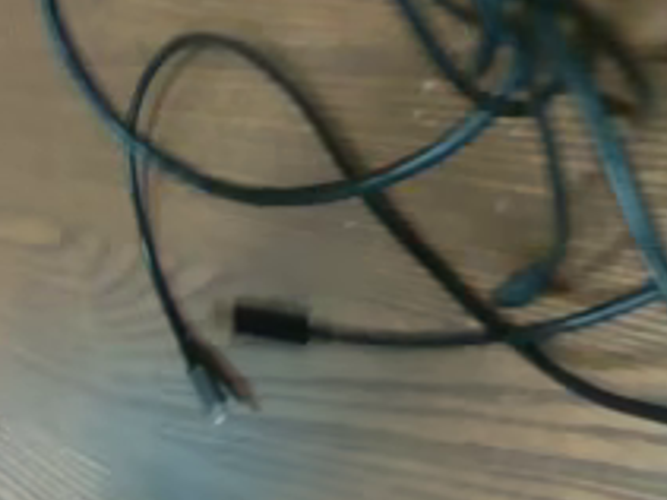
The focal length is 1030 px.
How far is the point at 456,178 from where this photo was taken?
34.0 cm

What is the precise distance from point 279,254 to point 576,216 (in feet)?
0.46

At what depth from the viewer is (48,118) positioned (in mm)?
530

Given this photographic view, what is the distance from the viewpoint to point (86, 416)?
1.765 ft

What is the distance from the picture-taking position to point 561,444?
12.62 inches

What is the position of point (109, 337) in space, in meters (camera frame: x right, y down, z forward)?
(-0.111, 0.044, 0.512)

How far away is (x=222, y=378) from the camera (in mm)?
447

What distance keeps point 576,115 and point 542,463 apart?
0.364ft

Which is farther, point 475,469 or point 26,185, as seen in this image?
point 26,185

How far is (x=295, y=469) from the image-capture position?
16.50 inches

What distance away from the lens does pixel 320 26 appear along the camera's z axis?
1.242 ft

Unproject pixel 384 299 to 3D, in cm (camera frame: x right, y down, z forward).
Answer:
(1.9, 1.8, 37.1)

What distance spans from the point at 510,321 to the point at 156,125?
0.20 metres

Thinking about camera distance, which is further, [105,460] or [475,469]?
[105,460]

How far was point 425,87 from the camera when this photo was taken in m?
0.34

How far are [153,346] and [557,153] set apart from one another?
0.797ft

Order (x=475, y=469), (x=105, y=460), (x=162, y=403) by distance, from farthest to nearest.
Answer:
(x=105, y=460) → (x=162, y=403) → (x=475, y=469)

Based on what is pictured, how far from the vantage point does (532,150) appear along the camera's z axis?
31.7 centimetres

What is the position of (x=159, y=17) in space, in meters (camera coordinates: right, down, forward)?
(-0.075, -0.100, 0.450)

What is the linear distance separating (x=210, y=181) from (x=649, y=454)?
21.9 cm

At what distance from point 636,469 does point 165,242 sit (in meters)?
0.24

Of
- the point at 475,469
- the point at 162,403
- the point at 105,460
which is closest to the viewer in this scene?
the point at 475,469

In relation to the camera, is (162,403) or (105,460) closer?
(162,403)
